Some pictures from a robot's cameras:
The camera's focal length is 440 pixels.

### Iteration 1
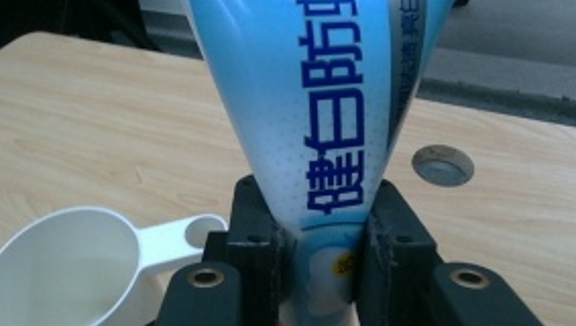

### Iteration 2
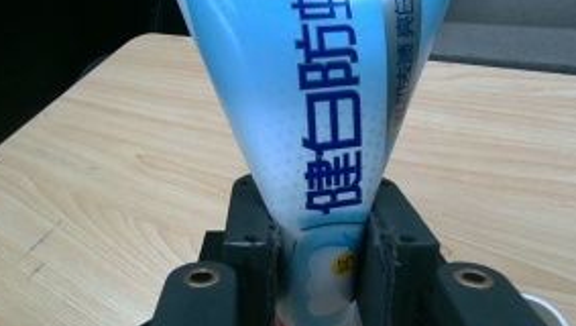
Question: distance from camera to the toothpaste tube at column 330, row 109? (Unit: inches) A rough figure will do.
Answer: 3

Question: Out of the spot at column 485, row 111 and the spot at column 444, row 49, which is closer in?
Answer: spot at column 485, row 111

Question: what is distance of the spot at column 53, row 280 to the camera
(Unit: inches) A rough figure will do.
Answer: 11

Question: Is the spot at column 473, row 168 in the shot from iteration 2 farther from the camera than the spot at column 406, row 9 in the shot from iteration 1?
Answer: Yes.

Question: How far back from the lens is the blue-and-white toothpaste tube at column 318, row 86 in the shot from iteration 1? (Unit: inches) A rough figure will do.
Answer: 3

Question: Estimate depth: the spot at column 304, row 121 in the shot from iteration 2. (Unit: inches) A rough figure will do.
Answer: 3

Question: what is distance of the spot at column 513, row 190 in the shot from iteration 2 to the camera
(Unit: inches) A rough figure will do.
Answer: 11

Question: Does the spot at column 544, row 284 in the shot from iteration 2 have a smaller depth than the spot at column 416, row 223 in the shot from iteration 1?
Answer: No.

